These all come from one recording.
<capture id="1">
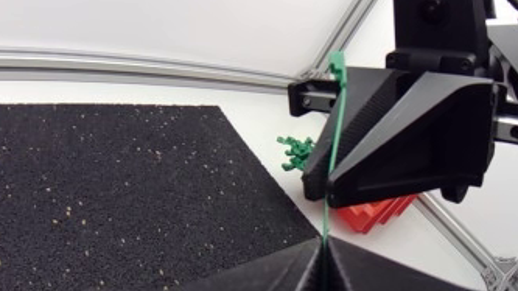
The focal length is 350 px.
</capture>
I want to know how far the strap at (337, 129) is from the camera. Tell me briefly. 4.9 inches or so.
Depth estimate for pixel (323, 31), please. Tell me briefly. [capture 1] The depth is 34.3 inches.
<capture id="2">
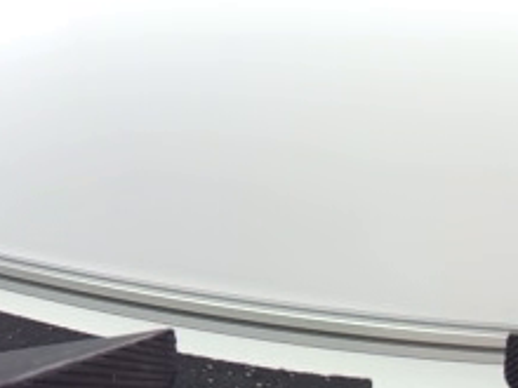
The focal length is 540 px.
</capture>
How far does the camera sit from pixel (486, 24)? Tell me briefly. I'd estimate 21.5 inches.
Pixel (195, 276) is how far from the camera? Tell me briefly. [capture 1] The depth is 13.8 inches.
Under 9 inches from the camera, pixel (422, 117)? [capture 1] Yes
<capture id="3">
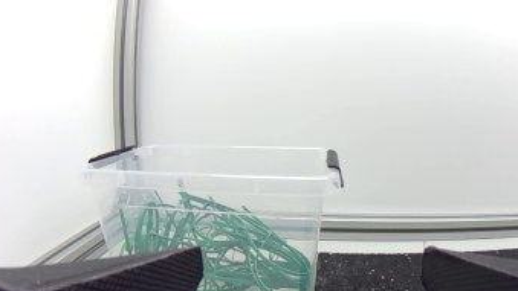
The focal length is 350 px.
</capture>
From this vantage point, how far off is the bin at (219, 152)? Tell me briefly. Close to 19.2 inches.
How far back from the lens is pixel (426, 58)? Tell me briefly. Its depth is about 21.9 inches.
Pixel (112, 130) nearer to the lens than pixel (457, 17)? No
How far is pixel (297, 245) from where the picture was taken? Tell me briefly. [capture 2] It's roughly 25.8 inches from the lens.
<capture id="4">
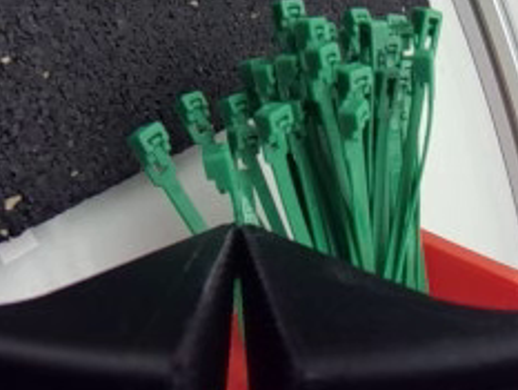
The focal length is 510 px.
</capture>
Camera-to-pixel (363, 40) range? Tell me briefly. I'd say 5.7 inches.
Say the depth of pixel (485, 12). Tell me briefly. I'd estimate 15.2 inches.
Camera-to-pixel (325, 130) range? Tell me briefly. About 5.2 inches from the camera.
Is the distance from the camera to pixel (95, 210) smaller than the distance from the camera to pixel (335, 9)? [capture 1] Yes
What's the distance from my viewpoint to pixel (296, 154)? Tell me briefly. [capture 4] Estimated at 5.3 inches.
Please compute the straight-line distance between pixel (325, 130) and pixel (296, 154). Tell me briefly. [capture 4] That's roughly 0.4 inches.
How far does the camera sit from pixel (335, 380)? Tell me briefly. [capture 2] Roughly 20.9 inches.
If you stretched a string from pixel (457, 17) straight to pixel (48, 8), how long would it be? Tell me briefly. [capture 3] Around 27.2 inches, point to point.
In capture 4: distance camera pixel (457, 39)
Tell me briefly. The camera is 15.5 inches from pixel (457, 39).
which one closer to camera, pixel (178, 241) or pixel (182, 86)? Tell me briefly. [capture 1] It looks like pixel (178, 241) is nearer.
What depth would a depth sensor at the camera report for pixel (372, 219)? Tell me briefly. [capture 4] I'd say 5.7 inches.
